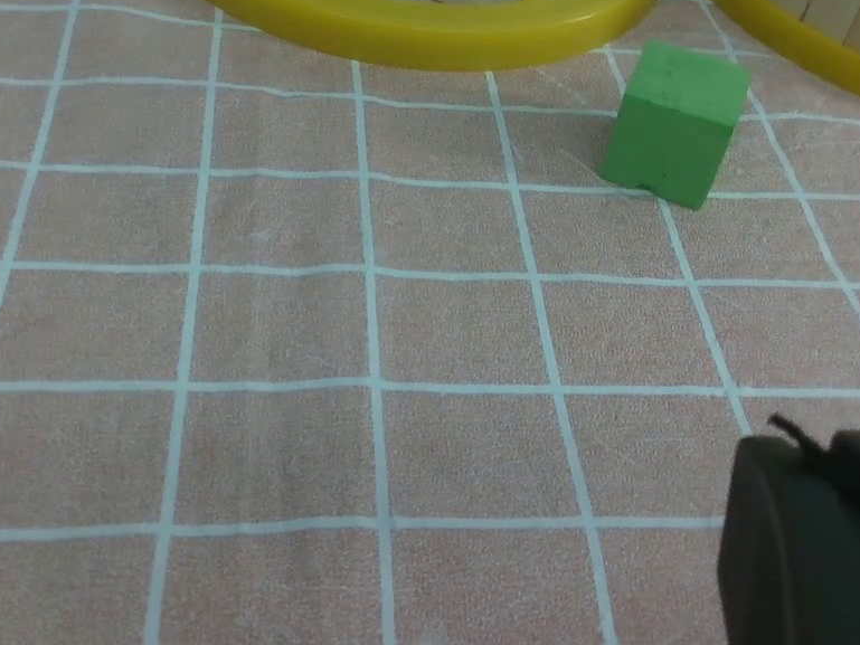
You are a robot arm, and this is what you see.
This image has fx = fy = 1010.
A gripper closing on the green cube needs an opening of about 34 mm.
